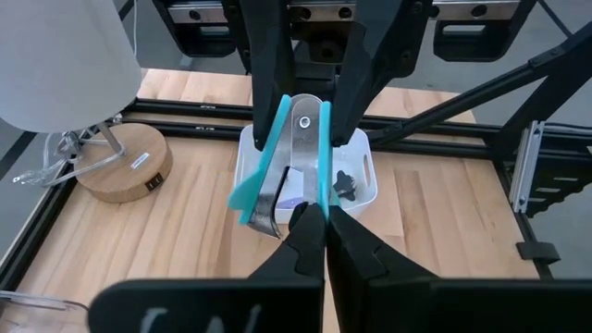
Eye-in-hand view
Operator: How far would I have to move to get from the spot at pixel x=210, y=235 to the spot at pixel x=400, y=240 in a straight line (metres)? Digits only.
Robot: 0.289
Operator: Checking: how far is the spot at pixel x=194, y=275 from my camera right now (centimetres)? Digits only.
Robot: 41.0
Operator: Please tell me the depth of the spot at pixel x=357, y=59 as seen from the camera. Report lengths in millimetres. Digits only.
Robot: 110
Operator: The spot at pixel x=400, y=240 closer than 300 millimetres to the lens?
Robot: nope
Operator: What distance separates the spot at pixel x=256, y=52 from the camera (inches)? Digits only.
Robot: 4.7
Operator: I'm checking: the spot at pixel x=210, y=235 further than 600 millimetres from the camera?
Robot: nope
